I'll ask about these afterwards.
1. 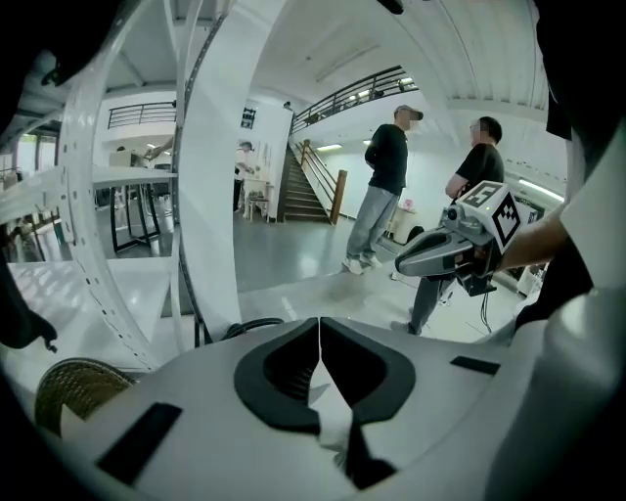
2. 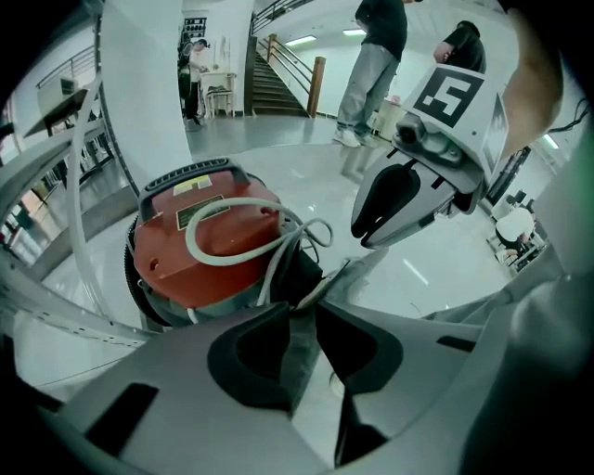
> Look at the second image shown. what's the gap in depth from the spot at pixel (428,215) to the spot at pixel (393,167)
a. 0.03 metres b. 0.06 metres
a. 0.03 metres
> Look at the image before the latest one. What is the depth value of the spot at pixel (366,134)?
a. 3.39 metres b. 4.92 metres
a. 3.39 metres
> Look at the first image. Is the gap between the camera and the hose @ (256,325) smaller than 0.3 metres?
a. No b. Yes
a. No
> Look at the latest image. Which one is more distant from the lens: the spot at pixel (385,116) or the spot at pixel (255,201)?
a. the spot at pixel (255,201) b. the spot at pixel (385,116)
b. the spot at pixel (385,116)
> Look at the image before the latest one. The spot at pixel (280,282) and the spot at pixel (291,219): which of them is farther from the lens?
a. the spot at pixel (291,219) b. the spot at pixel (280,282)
a. the spot at pixel (291,219)
